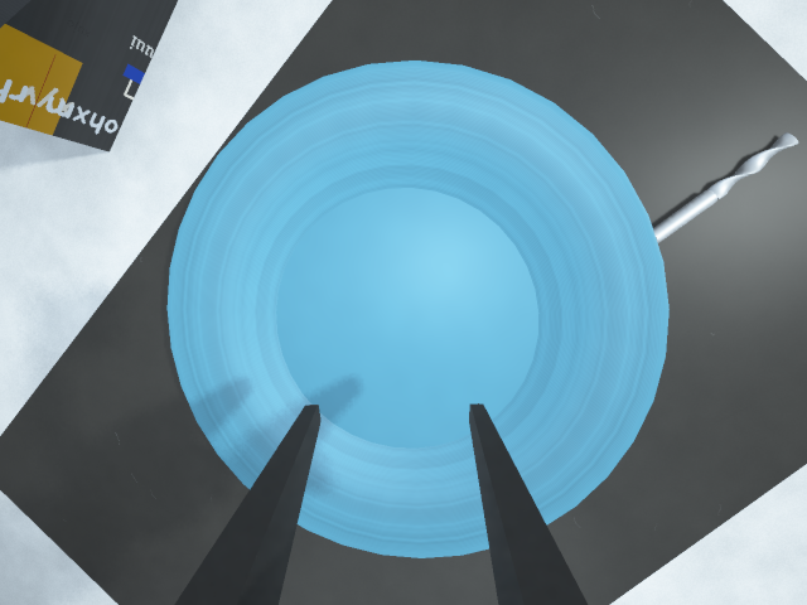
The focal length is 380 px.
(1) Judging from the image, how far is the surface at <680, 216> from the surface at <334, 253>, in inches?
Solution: 6.6
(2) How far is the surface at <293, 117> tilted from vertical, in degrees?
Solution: 69
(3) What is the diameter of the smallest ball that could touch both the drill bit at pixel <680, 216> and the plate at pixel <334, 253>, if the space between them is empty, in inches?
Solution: 0.6
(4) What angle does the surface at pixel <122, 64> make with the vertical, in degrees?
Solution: 0
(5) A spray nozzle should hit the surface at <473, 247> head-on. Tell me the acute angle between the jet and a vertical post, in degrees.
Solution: 0
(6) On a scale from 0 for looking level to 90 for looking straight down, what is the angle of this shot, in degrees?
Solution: 79
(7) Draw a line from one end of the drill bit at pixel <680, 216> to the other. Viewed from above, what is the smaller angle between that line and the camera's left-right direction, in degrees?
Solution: 39
